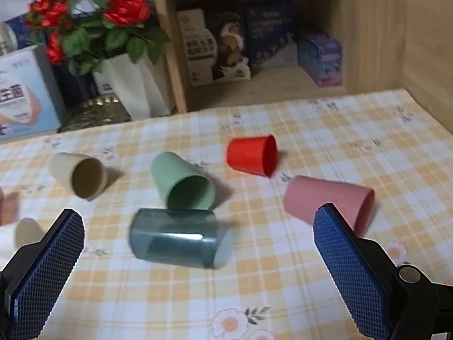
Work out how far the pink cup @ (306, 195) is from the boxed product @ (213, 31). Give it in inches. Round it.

~22 inches

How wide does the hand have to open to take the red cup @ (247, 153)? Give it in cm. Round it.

Something like 5 centimeters.

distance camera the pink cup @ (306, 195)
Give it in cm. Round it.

The depth is 36 centimeters.

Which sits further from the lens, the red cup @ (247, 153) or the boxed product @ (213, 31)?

The boxed product is the farther one.

